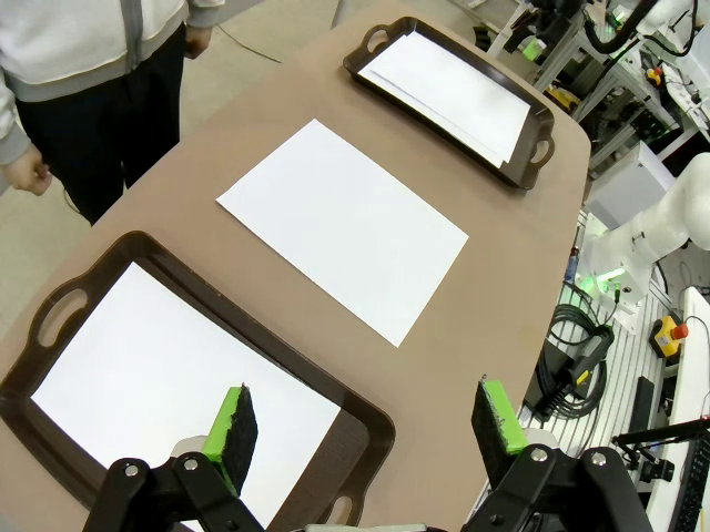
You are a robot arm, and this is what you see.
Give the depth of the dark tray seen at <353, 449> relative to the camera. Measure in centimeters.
41.9 cm

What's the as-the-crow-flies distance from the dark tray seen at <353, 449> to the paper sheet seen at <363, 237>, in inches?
10.6 in

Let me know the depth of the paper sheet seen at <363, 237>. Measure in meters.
0.529 m

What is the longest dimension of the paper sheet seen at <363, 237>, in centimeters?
29.3 cm

